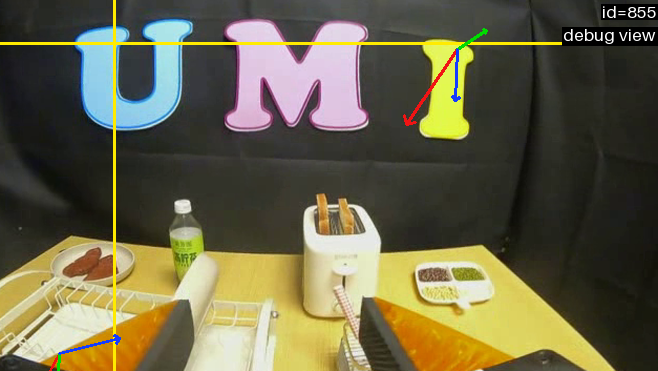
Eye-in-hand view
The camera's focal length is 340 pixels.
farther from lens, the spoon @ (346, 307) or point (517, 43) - Point (517, 43).
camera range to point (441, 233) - 38 inches.
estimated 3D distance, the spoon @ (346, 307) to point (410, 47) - 28 inches.
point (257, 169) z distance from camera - 32 inches.
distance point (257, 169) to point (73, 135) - 20 inches.
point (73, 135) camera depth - 28 inches.
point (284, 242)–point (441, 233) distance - 18 inches.
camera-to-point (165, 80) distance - 28 inches.
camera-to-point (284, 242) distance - 35 inches.
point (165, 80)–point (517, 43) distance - 40 inches.
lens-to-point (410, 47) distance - 32 inches.
